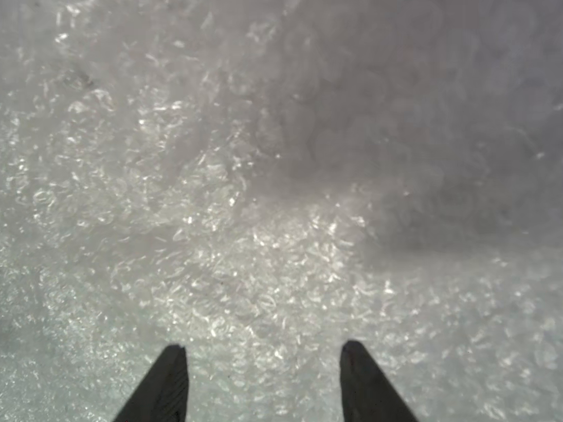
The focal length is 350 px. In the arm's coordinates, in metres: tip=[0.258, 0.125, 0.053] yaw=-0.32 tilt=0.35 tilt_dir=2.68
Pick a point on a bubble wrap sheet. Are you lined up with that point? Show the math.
Bubble wrap sheet: at (287, 109)
Where the gripper would land: (301, 262)
Gap right in the image ≈ -0.007 m
Gap up in the image ≈ 0.057 m
Image right, in the arm's axes = (cos(yaw), sin(yaw)) = (cos(-0.32), sin(-0.32)) = (0.949, -0.315)
Image up, in the arm's axes = (-sin(yaw), cos(yaw)) = (0.315, 0.949)
Move = gap right × image right + gap up × image up = -0.007 × (0.949, -0.315) + 0.057 × (0.315, 0.949) = (0.011, 0.056) m
Target = tip + move = (0.258, 0.125) + (0.011, 0.056) = (0.269, 0.181) m
Distance to move = √(0.011² + 0.056²) = 0.057 m
Lined up (within 0.02 m)? 0.057 ≥ 0.02, so no
